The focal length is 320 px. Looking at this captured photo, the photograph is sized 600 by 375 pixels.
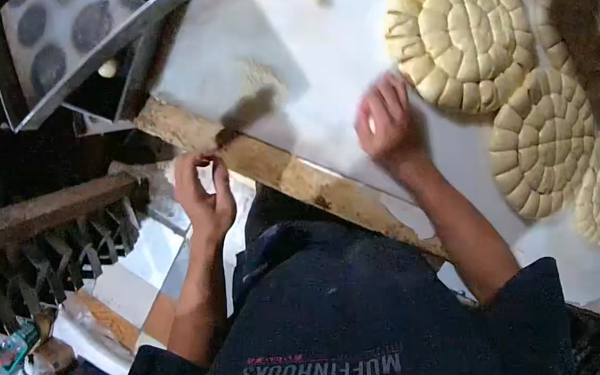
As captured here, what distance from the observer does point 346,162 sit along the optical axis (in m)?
0.50

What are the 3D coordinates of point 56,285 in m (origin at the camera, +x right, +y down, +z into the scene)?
(-0.944, 0.437, 0.979)

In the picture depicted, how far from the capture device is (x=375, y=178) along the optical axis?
505 millimetres

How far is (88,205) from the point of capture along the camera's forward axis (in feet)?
3.71

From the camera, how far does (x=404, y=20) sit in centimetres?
43.4

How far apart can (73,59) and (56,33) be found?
0.242 ft

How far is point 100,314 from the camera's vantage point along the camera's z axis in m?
1.71

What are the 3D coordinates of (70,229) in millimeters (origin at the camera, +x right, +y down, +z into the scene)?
(-877, 197, 1021)

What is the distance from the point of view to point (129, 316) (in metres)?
1.75

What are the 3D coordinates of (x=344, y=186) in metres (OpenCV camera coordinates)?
(0.072, 0.000, 0.516)

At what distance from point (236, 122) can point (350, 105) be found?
0.593ft

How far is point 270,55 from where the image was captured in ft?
1.53

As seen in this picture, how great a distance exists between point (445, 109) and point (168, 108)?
0.46 metres

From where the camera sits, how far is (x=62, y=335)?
1715 millimetres

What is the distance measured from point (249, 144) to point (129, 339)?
2014mm

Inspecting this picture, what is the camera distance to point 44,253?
85.1cm
